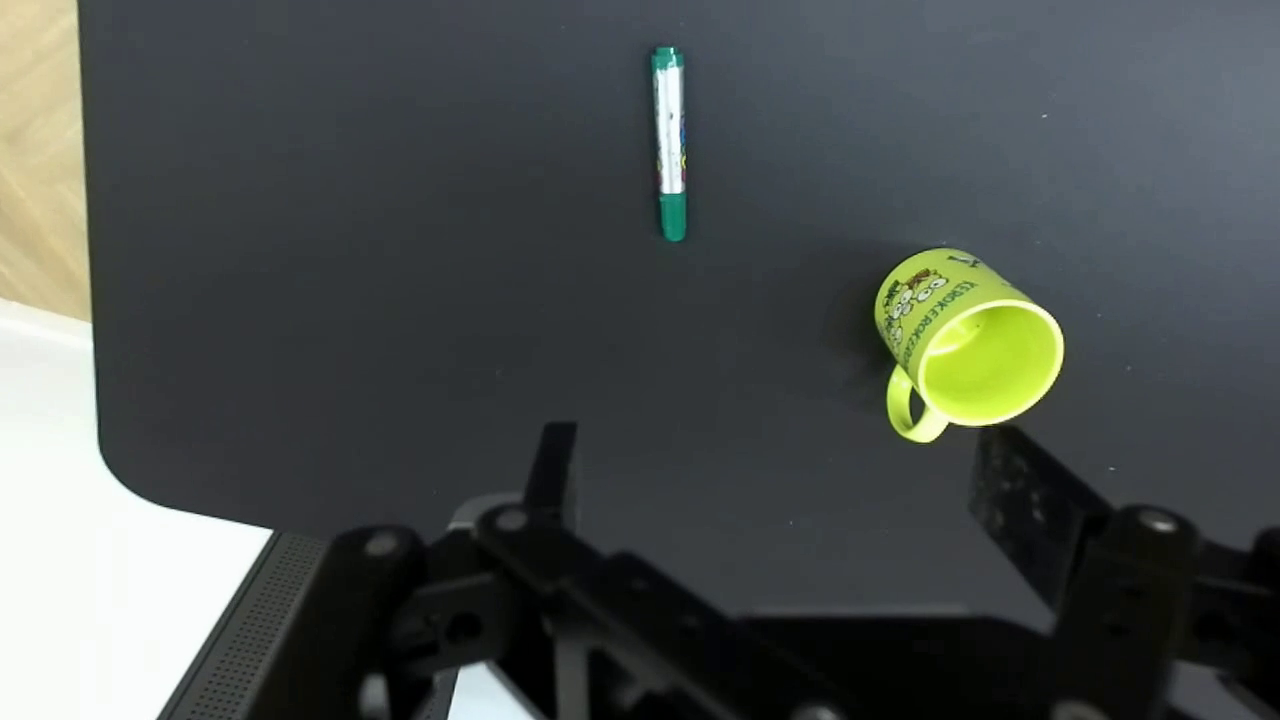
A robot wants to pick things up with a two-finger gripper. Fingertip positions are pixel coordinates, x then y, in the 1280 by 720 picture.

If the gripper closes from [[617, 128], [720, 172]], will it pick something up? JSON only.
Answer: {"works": true}

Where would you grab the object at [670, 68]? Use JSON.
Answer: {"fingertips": [[642, 148], [700, 145]]}

